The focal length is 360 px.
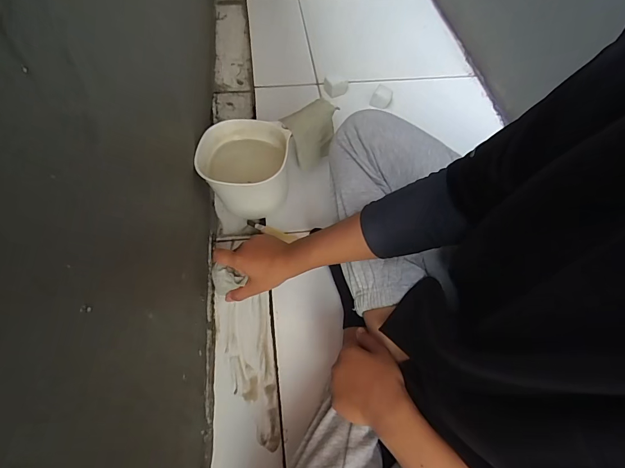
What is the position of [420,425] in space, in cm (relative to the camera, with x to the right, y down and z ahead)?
(10.0, 17.6, 33.2)

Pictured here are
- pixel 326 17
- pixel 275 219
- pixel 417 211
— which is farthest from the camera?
pixel 326 17

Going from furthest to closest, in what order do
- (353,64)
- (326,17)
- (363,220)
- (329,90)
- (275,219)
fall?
1. (353,64)
2. (326,17)
3. (329,90)
4. (275,219)
5. (363,220)

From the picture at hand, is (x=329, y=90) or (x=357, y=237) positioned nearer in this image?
(x=357, y=237)

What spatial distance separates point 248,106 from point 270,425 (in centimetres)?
63.8

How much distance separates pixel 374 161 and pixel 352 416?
1.022 feet

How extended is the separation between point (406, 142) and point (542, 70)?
0.63 m

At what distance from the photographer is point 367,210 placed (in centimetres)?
44.5

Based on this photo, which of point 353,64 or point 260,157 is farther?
point 353,64

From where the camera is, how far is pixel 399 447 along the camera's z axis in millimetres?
332

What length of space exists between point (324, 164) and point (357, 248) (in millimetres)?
264

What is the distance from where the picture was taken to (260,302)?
56.8cm

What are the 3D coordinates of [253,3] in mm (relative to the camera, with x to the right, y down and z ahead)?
(-171, -666, 1038)

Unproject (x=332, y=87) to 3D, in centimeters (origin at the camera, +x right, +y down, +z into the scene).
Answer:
(4.4, -32.4, 79.7)

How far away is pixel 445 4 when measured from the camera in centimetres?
112.9

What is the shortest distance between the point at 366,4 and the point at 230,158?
73.9cm

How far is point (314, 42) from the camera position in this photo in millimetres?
1097

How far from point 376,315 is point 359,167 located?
0.20m

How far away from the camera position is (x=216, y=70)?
86.2cm

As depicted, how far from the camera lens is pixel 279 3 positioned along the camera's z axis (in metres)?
1.04

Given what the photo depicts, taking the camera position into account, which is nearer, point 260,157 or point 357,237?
point 357,237

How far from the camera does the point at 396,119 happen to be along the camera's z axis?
1.740 feet

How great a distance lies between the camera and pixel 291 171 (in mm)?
632
